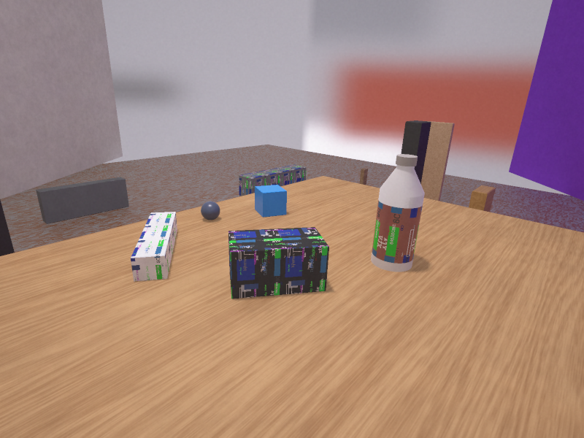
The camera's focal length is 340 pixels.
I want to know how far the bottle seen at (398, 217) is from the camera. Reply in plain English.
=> It's 513 mm away.
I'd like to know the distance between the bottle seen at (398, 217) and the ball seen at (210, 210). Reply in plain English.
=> 379 mm
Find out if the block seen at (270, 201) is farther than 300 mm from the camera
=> yes
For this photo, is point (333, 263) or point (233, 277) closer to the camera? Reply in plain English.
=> It looks like point (233, 277) is nearer.
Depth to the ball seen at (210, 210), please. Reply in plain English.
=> It's roughly 706 mm from the lens.
